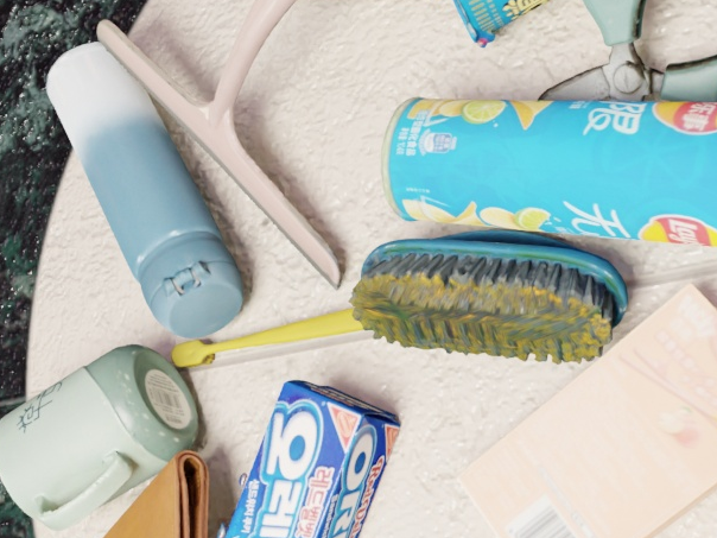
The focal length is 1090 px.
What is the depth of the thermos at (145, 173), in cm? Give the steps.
Edges: (71, 48), (212, 335)
Physical size across the view ≈ 21.0 cm
Size in pixels = √((212 − 71)² + (335 − 48)²) = 320 px
Depth = focal length × physical size / size in pixels = 1090 × 21.0 / 320 = 71.5 cm
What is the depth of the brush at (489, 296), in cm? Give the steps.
Edges: (359, 278), (628, 304)
Physical size across the view ≈ 14.3 cm
Size in pixels = √((628 − 359)² + (304 − 278)²) = 270 px
Depth = focal length × physical size / size in pixels = 1090 × 14.3 / 270 = 57.7 cm
